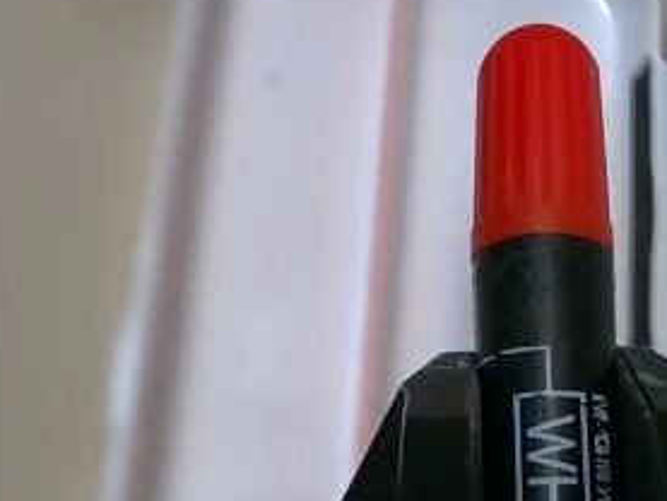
**distance from camera to the red marker at [538, 210]?**
The image puts the red marker at [538, 210] at a depth of 4.5 inches.

**So how far away from us is point [345, 222] in this picture?**
Point [345, 222] appears at a camera distance of 6.8 inches.

**In this picture, how far from the camera is point [494, 83]?**
Along the camera's viewing axis, point [494, 83] is 5.1 inches out.

**distance camera point [1, 331]**
Looking through the camera, point [1, 331] is about 6.5 inches away.

**Is it the case that point [533, 8] is closer to the camera than point [222, 487]? True or false?**
False.

**If I drew a straight line from the red marker at [538, 210] to point [222, 487], how long would it be?**
The actual distance between the red marker at [538, 210] and point [222, 487] is close to 2.9 inches.

**What's the 3D distance point [1, 331] to point [437, 323]?**
The Euclidean distance from point [1, 331] to point [437, 323] measures 2.9 inches.

**Point [285, 427] is less than 15 inches from camera, true? True or false?**
True.

